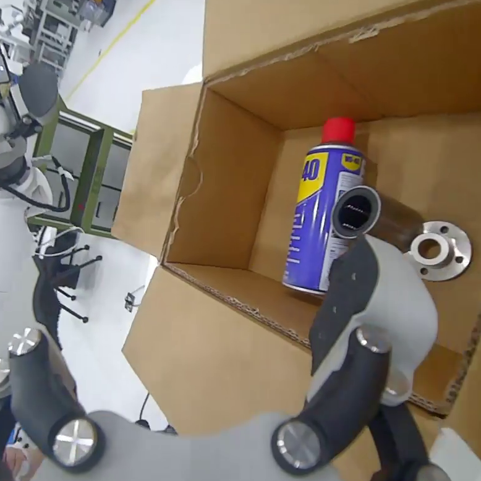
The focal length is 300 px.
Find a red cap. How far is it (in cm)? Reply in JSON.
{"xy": [338, 128], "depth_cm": 32.5}
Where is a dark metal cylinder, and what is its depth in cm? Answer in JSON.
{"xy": [361, 212], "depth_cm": 28.2}
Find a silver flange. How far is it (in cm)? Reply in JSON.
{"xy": [435, 248], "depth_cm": 27.2}
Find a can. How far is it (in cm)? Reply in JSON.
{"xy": [317, 215], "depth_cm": 31.1}
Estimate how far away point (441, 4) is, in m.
0.159
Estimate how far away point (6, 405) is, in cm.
7.5
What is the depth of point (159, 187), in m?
0.391
